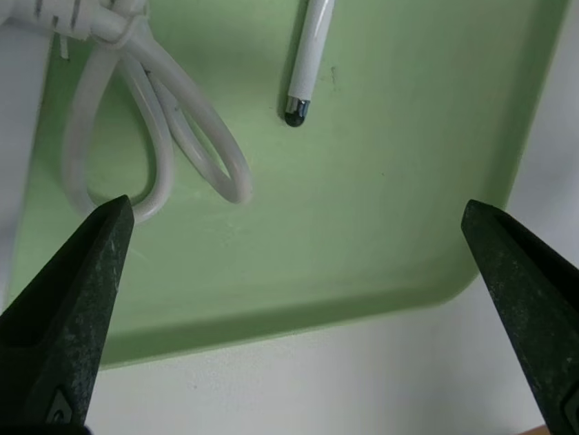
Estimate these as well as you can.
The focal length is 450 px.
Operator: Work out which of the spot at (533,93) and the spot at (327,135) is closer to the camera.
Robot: spot at (327,135)
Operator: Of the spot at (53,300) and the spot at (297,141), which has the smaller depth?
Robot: spot at (53,300)
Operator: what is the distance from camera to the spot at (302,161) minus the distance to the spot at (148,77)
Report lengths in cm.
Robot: 4.0
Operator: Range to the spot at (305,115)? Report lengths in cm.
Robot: 17.0
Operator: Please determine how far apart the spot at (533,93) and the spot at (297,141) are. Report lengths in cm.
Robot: 12.9
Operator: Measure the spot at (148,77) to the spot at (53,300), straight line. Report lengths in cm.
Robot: 8.9
